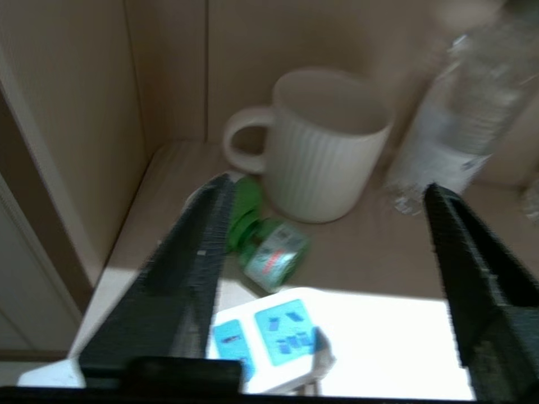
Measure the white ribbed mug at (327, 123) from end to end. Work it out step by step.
Physical size: about 12.4 cm
Endpoints: (265, 188), (366, 85)
Apparent size = sqrt((366 - 265)^2 + (188 - 85)^2) = 144 px
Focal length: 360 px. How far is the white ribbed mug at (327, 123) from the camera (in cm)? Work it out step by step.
Distance = focal length * physical size / apparent size = 360 * 12.4 / 144 = 31.0 cm
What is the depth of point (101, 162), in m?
0.25
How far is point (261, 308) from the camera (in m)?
0.23
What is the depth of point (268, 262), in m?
0.26
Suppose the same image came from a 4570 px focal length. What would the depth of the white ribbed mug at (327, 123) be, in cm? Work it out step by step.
Distance = focal length * physical size / apparent size = 4570 * 12.4 / 144 = 393.5 cm
